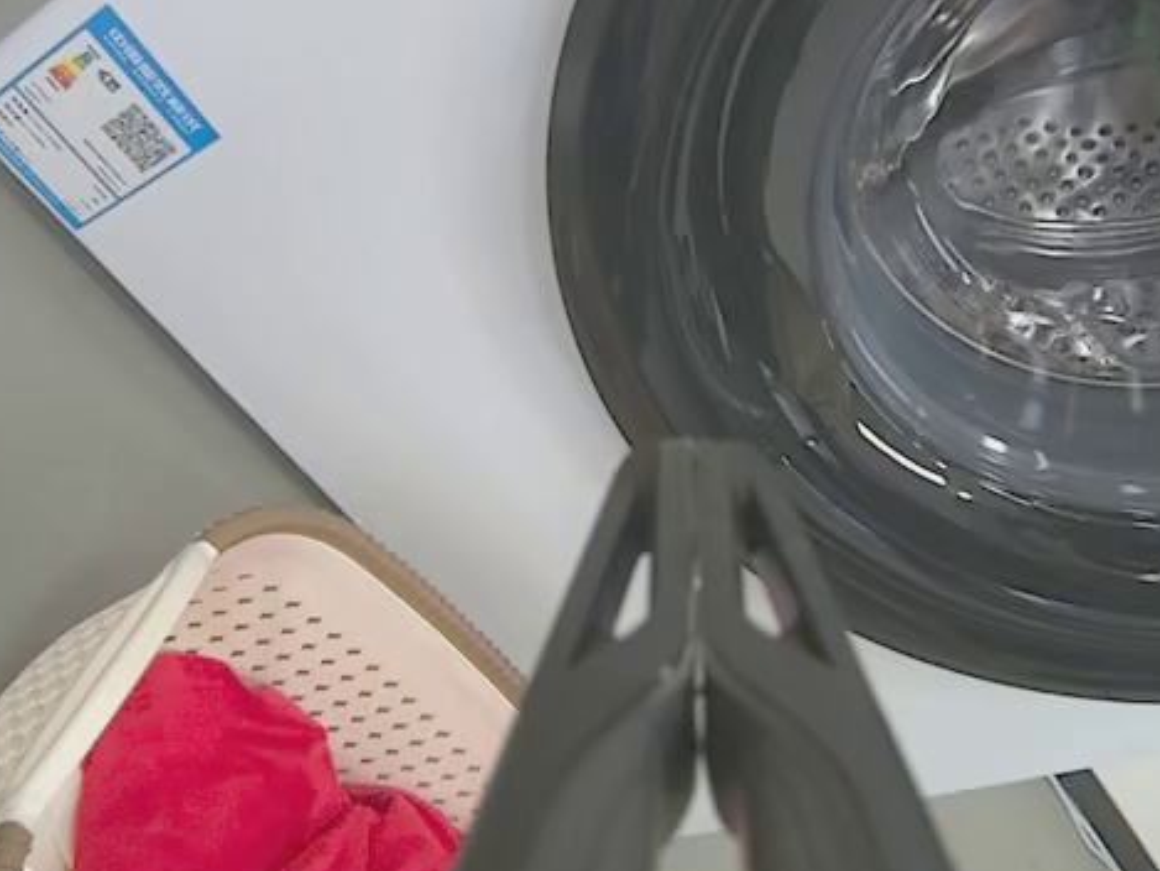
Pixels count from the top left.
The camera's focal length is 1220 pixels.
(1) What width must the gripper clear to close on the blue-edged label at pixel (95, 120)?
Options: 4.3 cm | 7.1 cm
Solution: 7.1 cm
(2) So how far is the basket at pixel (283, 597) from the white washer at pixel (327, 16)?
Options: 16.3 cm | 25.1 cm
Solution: 25.1 cm
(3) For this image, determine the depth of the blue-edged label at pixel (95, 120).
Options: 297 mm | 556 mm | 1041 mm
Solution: 556 mm
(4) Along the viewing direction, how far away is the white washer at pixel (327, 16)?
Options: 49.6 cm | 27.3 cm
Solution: 49.6 cm
